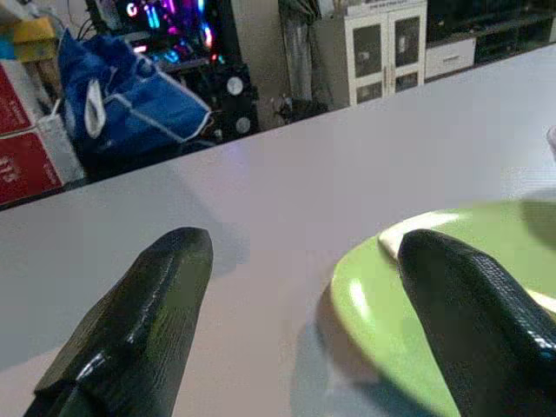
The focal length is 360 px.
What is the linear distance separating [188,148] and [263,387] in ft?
2.082

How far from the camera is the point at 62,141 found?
0.615 m

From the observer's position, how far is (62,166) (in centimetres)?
62.2

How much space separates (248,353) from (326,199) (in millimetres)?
212

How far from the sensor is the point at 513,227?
0.285 meters

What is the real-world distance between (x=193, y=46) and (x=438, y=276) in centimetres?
127.1

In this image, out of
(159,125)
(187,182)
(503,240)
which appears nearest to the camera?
(503,240)

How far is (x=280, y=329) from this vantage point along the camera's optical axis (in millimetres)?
243

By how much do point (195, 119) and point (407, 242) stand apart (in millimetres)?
737

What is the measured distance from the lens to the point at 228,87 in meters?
0.976

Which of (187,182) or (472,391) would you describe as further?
(187,182)

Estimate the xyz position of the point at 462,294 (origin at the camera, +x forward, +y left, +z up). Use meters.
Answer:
(0.073, -0.037, -0.018)

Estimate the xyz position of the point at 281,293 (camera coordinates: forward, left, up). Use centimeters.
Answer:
(27.5, 0.0, -6.7)

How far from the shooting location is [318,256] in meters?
0.307

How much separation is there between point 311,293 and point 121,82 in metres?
0.638

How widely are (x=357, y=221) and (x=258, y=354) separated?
0.552 feet

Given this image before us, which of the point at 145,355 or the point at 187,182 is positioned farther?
the point at 187,182

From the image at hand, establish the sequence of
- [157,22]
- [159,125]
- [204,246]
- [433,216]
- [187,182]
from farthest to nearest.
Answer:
[157,22]
[159,125]
[187,182]
[433,216]
[204,246]

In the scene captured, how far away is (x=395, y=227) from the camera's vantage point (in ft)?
0.998

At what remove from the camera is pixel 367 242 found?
293 millimetres

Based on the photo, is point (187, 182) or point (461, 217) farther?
point (187, 182)

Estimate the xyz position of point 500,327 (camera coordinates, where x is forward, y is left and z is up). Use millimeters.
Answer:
(62, -39, -21)

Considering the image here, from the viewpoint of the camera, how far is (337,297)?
0.780ft
